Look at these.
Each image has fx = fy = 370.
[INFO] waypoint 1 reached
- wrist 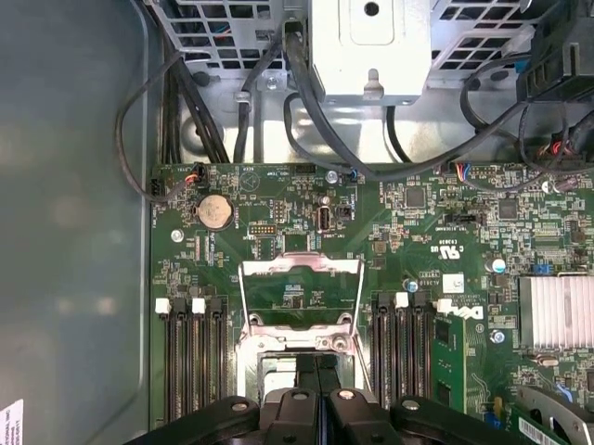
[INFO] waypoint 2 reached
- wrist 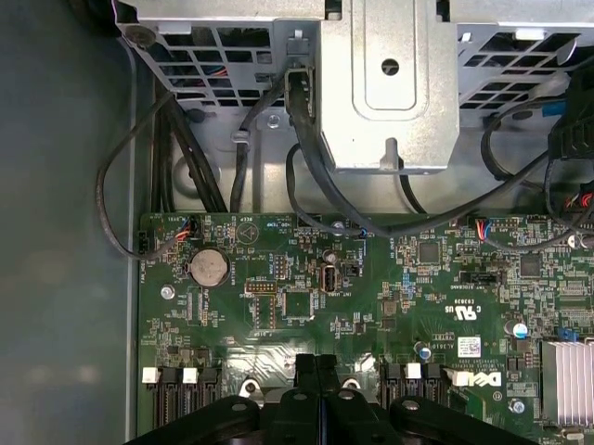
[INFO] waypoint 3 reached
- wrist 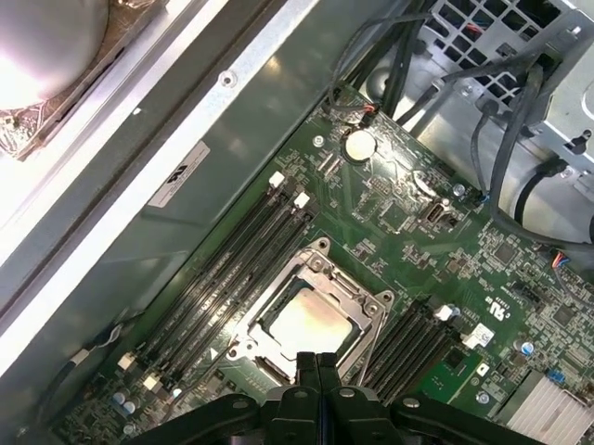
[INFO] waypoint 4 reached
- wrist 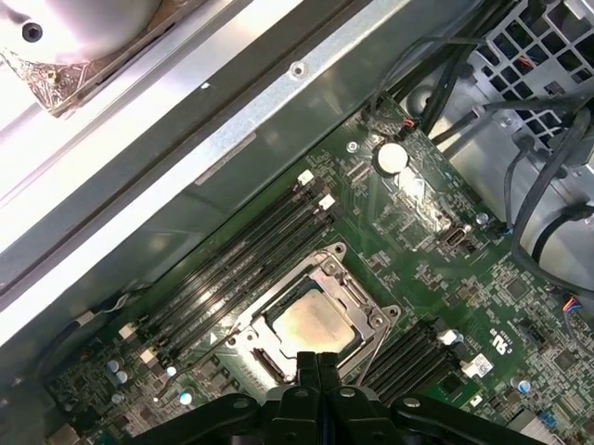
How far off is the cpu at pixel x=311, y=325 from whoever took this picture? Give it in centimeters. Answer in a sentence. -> Relative to the camera, the cpu at pixel x=311, y=325 sits at a depth of 23.7 centimeters.
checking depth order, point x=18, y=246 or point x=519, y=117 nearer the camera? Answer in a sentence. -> In the comparison between point x=18, y=246 and point x=519, y=117, the closer to the camera is point x=18, y=246.
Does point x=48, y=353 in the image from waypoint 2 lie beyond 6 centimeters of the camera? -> yes
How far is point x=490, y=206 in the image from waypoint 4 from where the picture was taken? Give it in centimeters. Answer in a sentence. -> The distance between the camera and point x=490, y=206 in the image from waypoint 4 comes out to 26.2 centimeters.
